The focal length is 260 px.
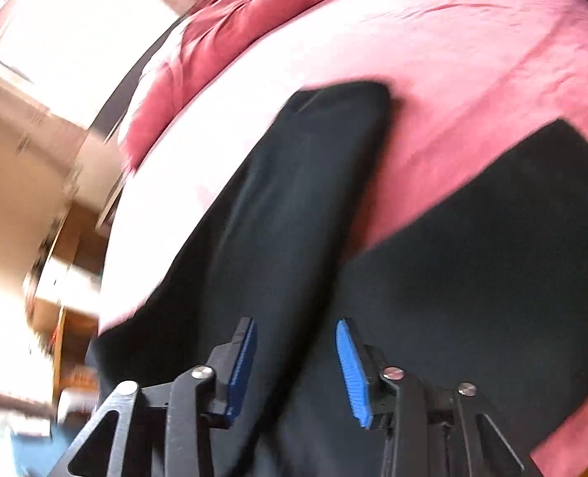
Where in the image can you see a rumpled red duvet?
[231,29]

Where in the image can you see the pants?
[463, 278]

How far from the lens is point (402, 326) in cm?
12.3

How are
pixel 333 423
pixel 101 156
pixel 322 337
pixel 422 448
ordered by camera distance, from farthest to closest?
pixel 101 156, pixel 322 337, pixel 333 423, pixel 422 448

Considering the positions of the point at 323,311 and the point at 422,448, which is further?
the point at 323,311

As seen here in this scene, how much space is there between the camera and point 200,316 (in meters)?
0.217

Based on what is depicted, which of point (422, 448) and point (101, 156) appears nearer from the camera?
point (422, 448)

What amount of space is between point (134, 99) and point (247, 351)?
3.627 ft

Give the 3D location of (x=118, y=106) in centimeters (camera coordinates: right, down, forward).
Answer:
(-112.1, -87.3, 118.6)

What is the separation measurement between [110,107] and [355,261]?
5.932 feet

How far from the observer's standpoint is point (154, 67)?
2.409 feet

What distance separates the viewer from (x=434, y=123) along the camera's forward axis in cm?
15.9

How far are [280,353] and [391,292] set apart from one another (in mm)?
80

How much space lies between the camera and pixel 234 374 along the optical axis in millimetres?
73

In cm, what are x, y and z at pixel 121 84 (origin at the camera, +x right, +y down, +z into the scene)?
(-107.4, -99.7, 111.2)

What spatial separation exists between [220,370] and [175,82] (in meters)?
0.996

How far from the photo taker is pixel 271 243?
0.194 metres

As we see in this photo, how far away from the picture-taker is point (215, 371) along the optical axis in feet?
0.240

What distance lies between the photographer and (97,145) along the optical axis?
1267mm
